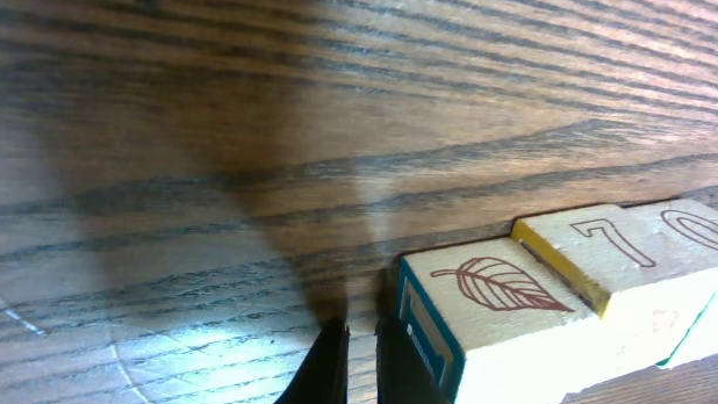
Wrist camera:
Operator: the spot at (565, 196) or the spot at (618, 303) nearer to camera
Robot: The spot at (618, 303)
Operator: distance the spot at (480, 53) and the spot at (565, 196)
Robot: 4.8 cm
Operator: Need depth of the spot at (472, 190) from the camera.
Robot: 8.6 cm
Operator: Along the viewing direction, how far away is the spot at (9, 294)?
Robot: 6.6 cm
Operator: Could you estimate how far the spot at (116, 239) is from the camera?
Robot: 6.7 cm
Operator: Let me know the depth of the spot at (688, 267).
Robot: 7.8 cm
